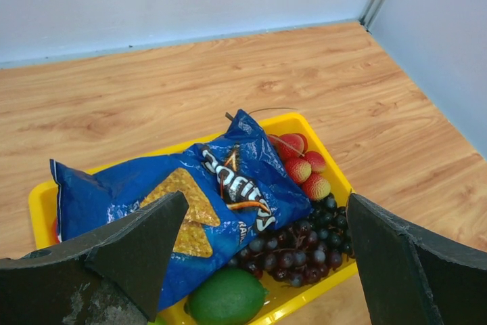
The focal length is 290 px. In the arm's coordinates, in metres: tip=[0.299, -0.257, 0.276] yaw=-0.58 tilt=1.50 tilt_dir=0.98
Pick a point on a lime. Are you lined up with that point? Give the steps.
Lime: pixel (227, 298)
Going straight down, the gripper lands at: (226, 286)
Offset right in the image ≈ 0.003 m
Offset up in the image ≈ -0.011 m
Image right, in the arm's axes = (cos(yaw), sin(yaw)) = (cos(-0.58), sin(-0.58)) = (0.836, -0.548)
Image up, in the arm's axes = (-sin(yaw), cos(yaw)) = (0.548, 0.836)
Move = offset right × image right + offset up × image up = 0.003 × (0.836, -0.548) + (-0.011) × (0.548, 0.836) = (-0.004, -0.011) m
Target = tip + move = (0.299, -0.257) + (-0.004, -0.011) = (0.295, -0.268) m
Distance to move = √((-0.004)² + (-0.011)²) = 0.012 m
Lined up (within 0.02 m)? 0.012 < 0.02, so yes
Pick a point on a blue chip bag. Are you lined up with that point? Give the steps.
Blue chip bag: pixel (200, 193)
Going straight down, the gripper lands at: (226, 286)
Offset right in the image ≈ -0.038 m
Offset up in the image ≈ 0.078 m
Image right, in the arm's axes = (cos(yaw), sin(yaw)) = (cos(-0.58), sin(-0.58)) = (0.836, -0.548)
Image up, in the arm's axes = (-sin(yaw), cos(yaw)) = (0.548, 0.836)
Move = offset right × image right + offset up × image up = -0.038 × (0.836, -0.548) + 0.078 × (0.548, 0.836) = (0.011, 0.086) m
Target = tip + move = (0.299, -0.257) + (0.011, 0.086) = (0.310, -0.171) m
Distance to move = √(0.011² + 0.086²) = 0.087 m
Lined up (within 0.02 m)? 0.087 ≥ 0.02, so no
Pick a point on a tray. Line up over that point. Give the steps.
Tray: pixel (37, 204)
Going straight down, the gripper lands at: (226, 286)
Offset right in the image ≈ -0.210 m
Offset up in the image ≈ 0.071 m
Image right, in the arm's axes = (cos(yaw), sin(yaw)) = (cos(-0.58), sin(-0.58)) = (0.836, -0.548)
Image up, in the arm's axes = (-sin(yaw), cos(yaw)) = (0.548, 0.836)
Move = offset right × image right + offset up × image up = -0.210 × (0.836, -0.548) + 0.071 × (0.548, 0.836) = (-0.137, 0.174) m
Target = tip + move = (0.299, -0.257) + (-0.137, 0.174) = (0.162, -0.083) m
Distance to move = √((-0.137)² + 0.174²) = 0.221 m
Already lined up (within 0.02 m)? 0.221 ≥ 0.02, so no
